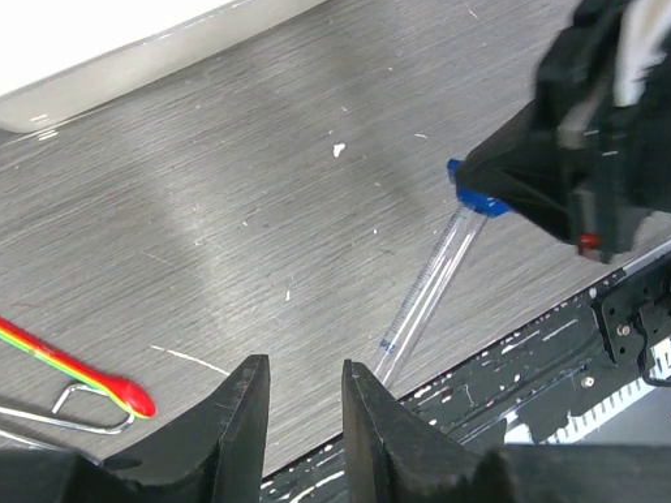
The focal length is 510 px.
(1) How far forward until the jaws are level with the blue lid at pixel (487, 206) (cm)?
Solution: about 15.4 centimeters
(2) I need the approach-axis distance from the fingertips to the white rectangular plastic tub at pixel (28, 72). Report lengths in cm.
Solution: about 5.6 centimeters
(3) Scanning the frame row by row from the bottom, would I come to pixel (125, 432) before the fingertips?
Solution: yes
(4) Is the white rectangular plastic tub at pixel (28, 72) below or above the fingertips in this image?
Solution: above
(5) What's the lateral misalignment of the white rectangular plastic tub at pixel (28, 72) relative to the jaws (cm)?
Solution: 7.6 centimeters to the left
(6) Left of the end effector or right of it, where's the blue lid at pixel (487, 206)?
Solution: right
